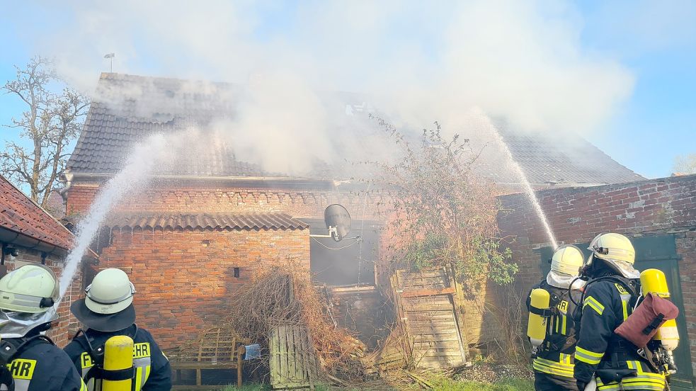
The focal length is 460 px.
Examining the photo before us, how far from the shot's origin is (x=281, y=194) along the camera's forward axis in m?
12.9

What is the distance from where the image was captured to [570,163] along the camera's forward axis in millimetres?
17031

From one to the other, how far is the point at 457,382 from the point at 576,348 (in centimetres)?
474

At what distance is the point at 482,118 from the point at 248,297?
12.0 m

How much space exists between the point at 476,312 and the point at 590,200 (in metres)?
3.11

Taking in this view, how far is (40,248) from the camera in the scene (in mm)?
5879

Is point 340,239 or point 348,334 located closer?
point 348,334

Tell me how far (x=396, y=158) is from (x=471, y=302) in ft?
19.9

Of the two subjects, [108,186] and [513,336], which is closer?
[513,336]

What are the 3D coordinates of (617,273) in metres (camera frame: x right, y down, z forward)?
(2.14, 0.61, 3.63)

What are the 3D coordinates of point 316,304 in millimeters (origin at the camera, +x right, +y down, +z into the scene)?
(-620, 2176, 9117)

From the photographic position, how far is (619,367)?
3.30 m

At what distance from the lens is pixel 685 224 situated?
656 centimetres

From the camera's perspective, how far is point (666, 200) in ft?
22.5

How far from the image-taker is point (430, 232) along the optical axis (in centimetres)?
993

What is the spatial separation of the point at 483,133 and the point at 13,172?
17473 millimetres

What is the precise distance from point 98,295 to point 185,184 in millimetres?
9821

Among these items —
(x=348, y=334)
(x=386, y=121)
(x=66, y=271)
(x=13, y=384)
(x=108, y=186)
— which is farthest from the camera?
(x=386, y=121)

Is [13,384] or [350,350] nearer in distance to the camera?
[13,384]

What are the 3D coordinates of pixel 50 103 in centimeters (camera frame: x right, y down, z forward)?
(-1178, -366, 1816)

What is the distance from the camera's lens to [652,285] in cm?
321

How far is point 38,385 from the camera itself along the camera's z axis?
2.14 metres

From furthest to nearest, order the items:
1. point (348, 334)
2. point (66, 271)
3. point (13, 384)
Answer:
1. point (348, 334)
2. point (66, 271)
3. point (13, 384)
